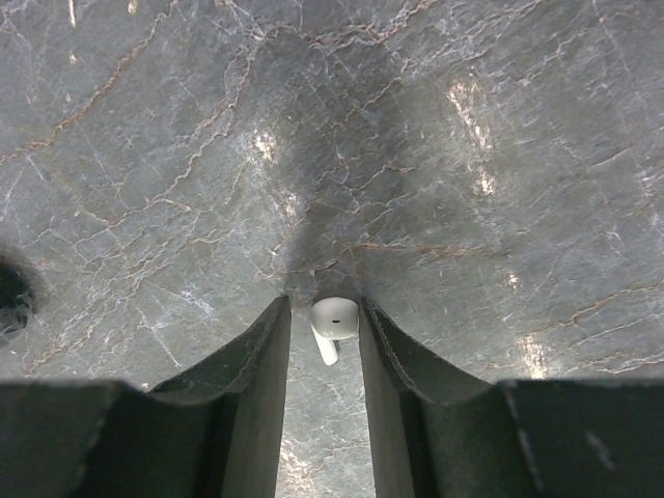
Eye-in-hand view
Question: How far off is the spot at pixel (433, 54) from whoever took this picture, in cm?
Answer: 11.4 cm

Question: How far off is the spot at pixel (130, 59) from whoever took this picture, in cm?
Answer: 12.4 cm

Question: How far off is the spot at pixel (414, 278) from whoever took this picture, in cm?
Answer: 14.4 cm

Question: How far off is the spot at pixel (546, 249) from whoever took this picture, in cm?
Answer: 13.4 cm

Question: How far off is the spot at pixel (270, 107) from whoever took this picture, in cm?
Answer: 12.5 cm

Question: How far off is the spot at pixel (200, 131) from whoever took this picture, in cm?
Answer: 13.1 cm

